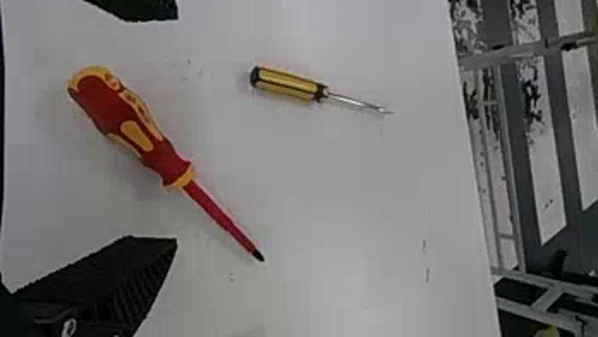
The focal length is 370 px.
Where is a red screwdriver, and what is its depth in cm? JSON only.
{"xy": [145, 136], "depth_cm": 24.9}
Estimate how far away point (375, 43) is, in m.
0.429
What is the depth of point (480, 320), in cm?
51.8
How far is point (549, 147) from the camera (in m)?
2.432
